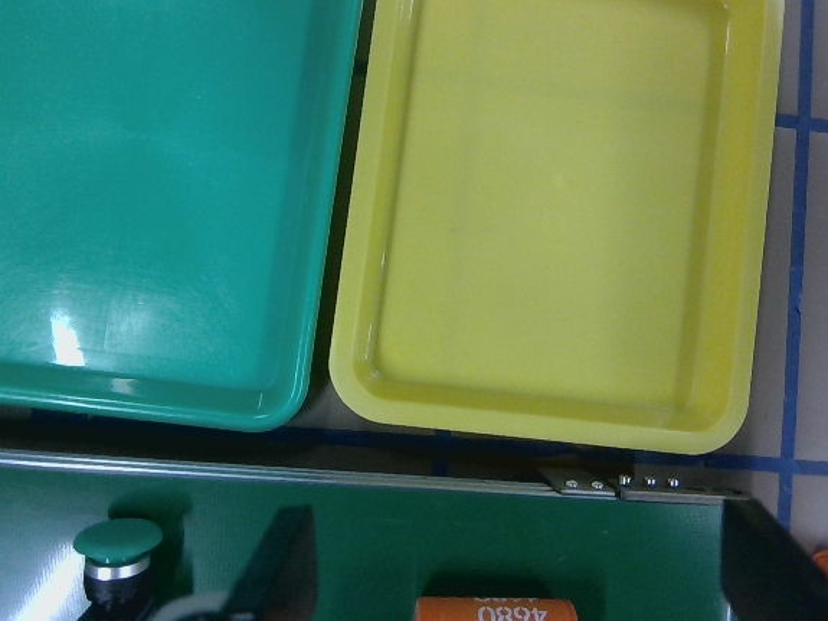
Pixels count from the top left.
Horizontal and vertical move so the jaws point at the yellow tray at x=552, y=260?
(A) right 0.045 metres; down 0.036 metres (B) right 0.045 metres; up 0.036 metres (C) left 0.045 metres; up 0.036 metres (D) left 0.045 metres; down 0.036 metres
B
From the fingertips, how would one move along the gripper's axes to arrive at the green-capped button at x=113, y=542?
(A) right 0.187 metres; up 0.094 metres; forward 0.162 metres (B) left 0.187 metres; up 0.094 metres; forward 0.162 metres (C) left 0.187 metres; down 0.094 metres; forward 0.162 metres (D) right 0.187 metres; down 0.094 metres; forward 0.162 metres
C
